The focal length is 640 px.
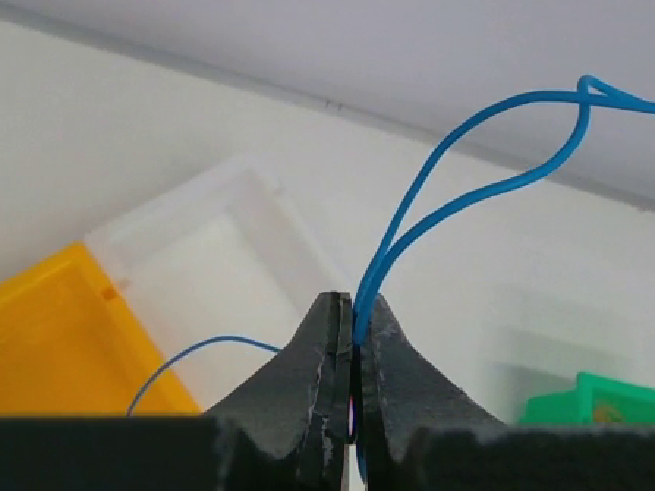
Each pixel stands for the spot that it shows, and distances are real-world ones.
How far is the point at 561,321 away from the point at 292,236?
265 mm

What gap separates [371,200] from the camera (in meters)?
0.52

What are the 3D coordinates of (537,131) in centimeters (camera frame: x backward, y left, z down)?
(-55.4, -18.7, -10.2)

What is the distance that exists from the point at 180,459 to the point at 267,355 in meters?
0.42

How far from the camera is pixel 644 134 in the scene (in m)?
0.54

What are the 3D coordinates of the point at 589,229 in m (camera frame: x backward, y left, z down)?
(-0.583, -0.246, -0.015)

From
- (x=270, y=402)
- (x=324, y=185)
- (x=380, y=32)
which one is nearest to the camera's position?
(x=270, y=402)

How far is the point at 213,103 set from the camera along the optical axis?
1.644 feet

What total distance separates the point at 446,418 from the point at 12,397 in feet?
1.24

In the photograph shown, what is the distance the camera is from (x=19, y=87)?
1.503ft

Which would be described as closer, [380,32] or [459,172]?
[380,32]

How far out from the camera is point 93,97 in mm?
472

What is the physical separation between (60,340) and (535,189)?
411 millimetres

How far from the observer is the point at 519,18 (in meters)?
0.44

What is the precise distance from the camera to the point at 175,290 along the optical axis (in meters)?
0.44

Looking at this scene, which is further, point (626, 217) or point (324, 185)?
point (626, 217)

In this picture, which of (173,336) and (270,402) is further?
(173,336)

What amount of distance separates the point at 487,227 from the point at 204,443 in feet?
1.75

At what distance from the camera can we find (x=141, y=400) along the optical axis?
39.8 cm

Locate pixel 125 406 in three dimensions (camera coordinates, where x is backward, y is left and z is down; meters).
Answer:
(-0.405, 0.125, 0.100)

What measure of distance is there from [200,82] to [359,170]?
144 mm

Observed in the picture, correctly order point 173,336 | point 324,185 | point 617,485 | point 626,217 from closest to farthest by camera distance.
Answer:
1. point 617,485
2. point 173,336
3. point 324,185
4. point 626,217

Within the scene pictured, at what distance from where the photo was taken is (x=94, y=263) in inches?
14.11
